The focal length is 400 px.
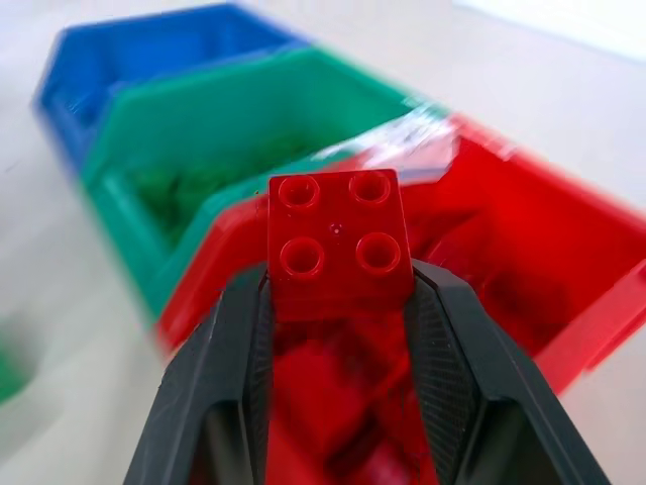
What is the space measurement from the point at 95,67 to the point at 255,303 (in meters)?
0.31

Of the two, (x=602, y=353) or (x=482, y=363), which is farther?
(x=602, y=353)

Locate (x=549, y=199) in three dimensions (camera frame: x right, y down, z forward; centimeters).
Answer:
(10.6, -1.9, 18.2)

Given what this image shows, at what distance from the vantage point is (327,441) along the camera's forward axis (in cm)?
13.6

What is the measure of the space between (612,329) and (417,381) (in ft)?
0.27

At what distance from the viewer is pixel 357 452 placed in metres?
0.14

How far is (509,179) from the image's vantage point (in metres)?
0.19

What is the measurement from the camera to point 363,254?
89mm

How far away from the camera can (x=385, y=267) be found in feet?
0.29

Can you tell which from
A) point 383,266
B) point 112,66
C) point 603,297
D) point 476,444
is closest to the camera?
point 476,444

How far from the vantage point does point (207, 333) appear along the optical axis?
6.7 cm

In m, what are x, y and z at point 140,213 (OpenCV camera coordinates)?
(-0.091, -0.014, 0.204)

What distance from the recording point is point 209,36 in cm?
34.3

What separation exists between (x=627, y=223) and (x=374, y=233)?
131 millimetres

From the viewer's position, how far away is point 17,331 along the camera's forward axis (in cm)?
21.1

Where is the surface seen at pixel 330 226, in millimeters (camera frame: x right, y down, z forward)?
(3, -3, 93)

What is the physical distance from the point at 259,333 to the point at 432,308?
0.03m

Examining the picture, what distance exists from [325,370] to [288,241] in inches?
3.19

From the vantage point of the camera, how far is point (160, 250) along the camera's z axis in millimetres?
185

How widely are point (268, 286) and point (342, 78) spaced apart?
0.20 metres

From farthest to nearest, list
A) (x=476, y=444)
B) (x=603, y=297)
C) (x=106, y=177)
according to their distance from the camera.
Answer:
(x=106, y=177) → (x=603, y=297) → (x=476, y=444)

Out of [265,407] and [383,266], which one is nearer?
[265,407]

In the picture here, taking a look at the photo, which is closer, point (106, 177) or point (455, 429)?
point (455, 429)
